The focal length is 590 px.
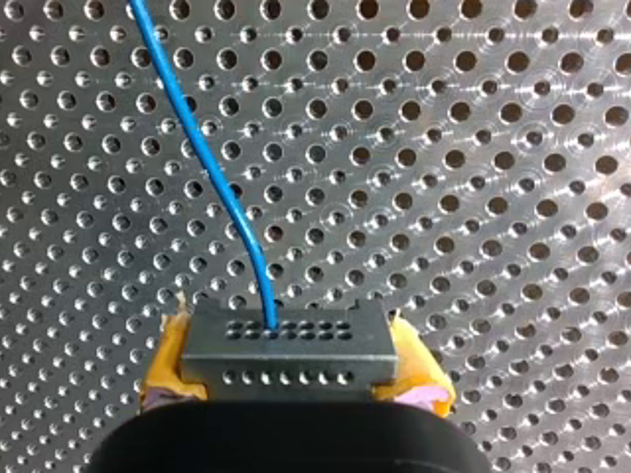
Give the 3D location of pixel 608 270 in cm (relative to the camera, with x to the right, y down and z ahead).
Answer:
(12.8, 1.5, 27.0)

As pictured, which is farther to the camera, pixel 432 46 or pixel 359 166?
pixel 359 166

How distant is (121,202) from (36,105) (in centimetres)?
6.1

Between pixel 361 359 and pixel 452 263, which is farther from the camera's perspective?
pixel 452 263

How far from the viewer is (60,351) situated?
0.34 meters

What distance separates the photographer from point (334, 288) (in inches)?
11.57

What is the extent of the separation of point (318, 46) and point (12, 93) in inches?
5.92

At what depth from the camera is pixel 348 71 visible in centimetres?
25.5

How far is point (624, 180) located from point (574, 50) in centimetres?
5.8

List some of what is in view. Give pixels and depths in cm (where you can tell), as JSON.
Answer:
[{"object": "blue cable", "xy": [198, 150]}, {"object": "connector", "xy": [290, 345]}, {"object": "perforated table", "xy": [501, 178], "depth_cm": 26.2}]

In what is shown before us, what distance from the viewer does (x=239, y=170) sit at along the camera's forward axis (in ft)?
0.91

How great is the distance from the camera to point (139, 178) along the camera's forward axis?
0.945 feet

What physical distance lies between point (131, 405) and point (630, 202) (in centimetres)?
27.8

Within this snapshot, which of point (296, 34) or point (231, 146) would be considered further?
point (231, 146)

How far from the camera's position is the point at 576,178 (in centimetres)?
25.8

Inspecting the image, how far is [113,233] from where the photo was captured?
0.989ft

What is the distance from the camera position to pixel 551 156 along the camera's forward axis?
0.852 ft

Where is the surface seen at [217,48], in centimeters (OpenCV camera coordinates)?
(-4.3, -8.2, 26.0)
